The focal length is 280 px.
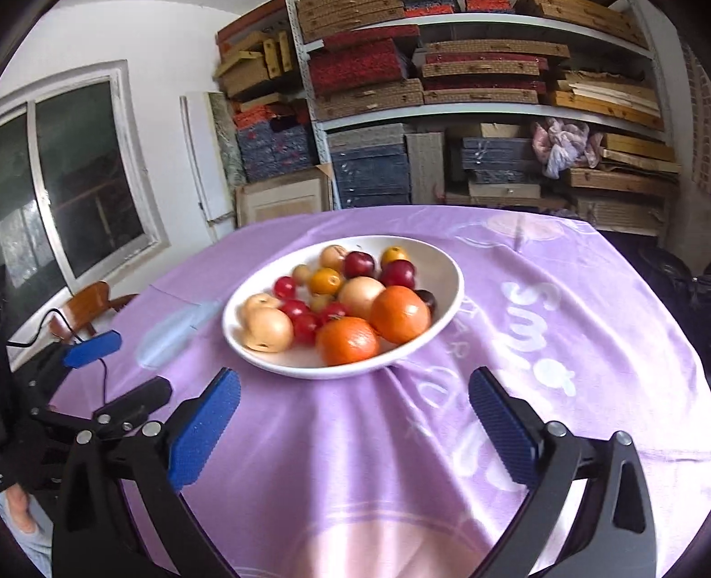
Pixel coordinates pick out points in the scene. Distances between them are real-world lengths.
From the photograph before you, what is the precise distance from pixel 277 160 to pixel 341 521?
171.0 centimetres

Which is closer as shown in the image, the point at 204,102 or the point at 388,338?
the point at 388,338

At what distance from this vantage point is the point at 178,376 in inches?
9.92

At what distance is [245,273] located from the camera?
46.9 centimetres

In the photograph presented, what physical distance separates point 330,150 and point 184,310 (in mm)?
1216

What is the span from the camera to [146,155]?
1.021 meters

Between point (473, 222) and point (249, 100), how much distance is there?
173.0 centimetres

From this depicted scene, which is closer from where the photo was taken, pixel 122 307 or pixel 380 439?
pixel 380 439

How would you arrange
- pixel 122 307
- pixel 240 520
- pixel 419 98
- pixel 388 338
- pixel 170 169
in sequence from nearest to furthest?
pixel 240 520
pixel 388 338
pixel 122 307
pixel 419 98
pixel 170 169

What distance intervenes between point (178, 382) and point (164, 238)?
1375 mm

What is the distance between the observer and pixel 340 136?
127.6 centimetres

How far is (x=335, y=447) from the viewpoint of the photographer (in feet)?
0.557

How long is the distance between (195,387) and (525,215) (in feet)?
2.065

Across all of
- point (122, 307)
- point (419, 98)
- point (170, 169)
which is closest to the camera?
point (122, 307)

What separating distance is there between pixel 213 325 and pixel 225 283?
5.42 inches

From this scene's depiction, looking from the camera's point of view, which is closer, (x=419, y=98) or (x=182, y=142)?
(x=419, y=98)

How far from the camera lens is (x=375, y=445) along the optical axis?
167mm

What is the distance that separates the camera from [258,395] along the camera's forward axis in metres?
0.224

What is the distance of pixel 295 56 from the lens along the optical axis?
1108mm

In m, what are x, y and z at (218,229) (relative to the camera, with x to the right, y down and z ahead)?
(-0.837, -0.368, 1.541)

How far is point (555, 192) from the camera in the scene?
3.276 ft

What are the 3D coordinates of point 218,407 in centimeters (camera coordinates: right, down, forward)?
(-5.0, 4.3, 8.6)

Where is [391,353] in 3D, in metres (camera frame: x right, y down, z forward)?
(0.026, 0.045, 0.192)
